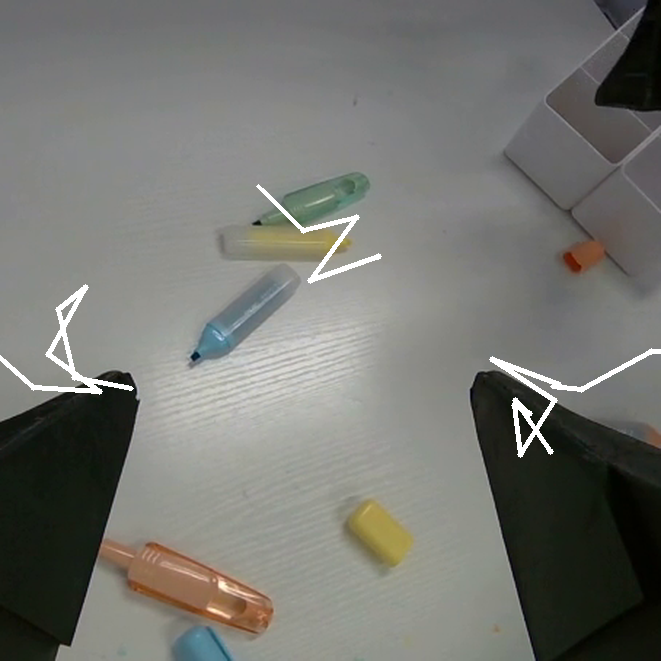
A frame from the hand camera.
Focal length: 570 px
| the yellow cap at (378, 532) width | 1.0 inches |
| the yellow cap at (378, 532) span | 1.7 inches |
